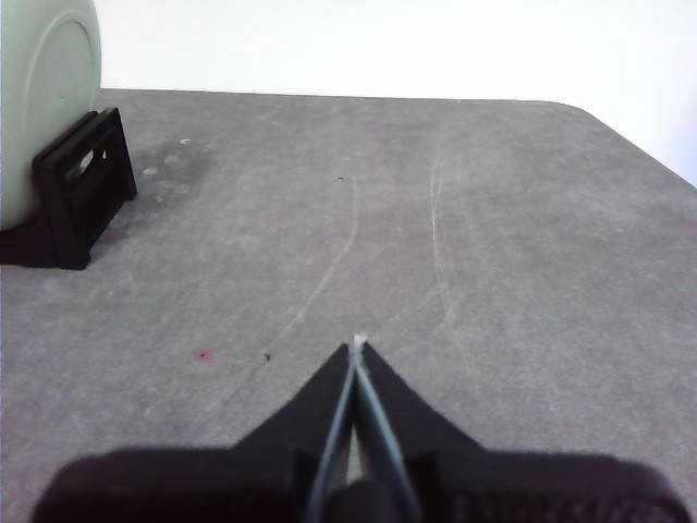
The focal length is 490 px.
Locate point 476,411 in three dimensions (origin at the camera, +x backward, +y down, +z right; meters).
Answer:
(-0.260, 0.080, 0.063)

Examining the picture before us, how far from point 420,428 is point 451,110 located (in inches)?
26.32

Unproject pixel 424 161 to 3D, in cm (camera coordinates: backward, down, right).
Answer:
(-53.6, -10.7, 7.3)

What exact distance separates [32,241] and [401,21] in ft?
1.769

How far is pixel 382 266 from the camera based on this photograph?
36.5cm

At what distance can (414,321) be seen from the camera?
0.316 m

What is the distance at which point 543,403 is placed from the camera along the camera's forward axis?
26.7cm

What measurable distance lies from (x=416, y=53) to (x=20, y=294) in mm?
577

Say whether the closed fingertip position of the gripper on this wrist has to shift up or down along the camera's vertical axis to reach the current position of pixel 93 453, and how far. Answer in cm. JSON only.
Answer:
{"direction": "down", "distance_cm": 6.4}

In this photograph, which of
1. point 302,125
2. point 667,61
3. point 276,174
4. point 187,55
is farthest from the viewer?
point 667,61

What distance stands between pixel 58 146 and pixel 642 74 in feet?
2.513

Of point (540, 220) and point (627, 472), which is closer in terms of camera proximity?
point (627, 472)

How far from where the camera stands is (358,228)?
409 mm

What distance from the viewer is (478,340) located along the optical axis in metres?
0.305

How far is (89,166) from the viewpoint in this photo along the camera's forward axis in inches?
14.03

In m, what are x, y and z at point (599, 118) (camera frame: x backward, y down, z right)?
(-0.764, -0.219, 0.375)

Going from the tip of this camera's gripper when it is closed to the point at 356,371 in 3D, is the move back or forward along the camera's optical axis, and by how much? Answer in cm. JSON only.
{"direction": "back", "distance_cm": 2.4}

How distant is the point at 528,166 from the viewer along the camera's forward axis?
21.25 inches

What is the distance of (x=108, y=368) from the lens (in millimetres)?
270

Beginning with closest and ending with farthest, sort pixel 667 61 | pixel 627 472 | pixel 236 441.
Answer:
pixel 627 472 < pixel 236 441 < pixel 667 61

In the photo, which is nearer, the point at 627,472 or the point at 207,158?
the point at 627,472

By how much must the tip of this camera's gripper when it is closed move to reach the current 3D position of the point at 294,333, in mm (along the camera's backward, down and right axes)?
(-167, 20, -38)

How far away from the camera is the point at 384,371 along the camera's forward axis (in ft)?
0.361

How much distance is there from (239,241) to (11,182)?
148 mm

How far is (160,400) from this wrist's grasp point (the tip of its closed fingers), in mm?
165

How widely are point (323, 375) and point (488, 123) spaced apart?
612mm

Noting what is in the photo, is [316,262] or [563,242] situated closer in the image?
[316,262]
